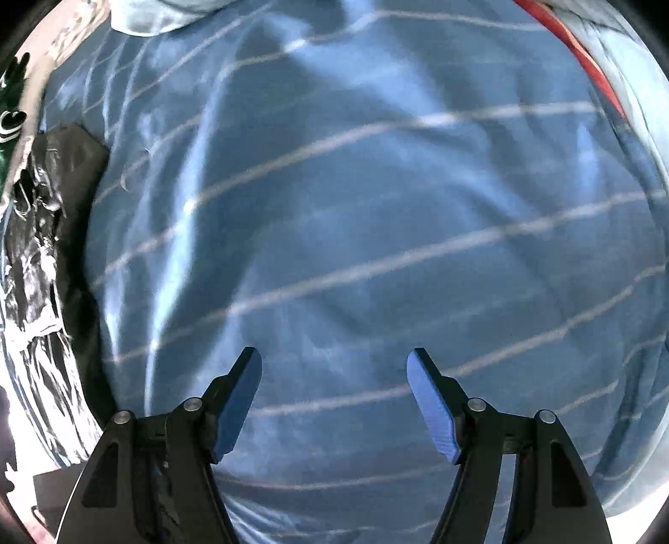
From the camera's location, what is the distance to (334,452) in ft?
0.44

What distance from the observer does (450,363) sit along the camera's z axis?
128mm

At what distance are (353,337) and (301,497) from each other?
0.13 m

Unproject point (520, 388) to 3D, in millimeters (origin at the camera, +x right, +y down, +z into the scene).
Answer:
(116, 71, 120)

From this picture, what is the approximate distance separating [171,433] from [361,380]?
0.10 meters

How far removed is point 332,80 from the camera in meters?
0.13

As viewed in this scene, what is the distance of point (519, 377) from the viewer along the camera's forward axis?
120 millimetres

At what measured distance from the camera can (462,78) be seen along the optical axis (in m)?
0.12

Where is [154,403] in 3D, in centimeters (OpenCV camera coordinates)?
(-14.4, 10.3, 15.2)

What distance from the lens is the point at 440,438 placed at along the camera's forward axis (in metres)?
0.07

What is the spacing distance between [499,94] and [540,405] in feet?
0.68

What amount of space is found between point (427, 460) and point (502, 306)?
0.11 meters

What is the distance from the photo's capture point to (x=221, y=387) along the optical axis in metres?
0.08

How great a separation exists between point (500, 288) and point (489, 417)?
0.278ft

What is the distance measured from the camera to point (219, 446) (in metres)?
0.06

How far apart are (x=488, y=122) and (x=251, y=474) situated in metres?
0.28

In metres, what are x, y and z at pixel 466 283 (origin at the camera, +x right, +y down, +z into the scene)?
(0.070, 0.006, 0.126)

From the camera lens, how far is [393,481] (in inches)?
5.05
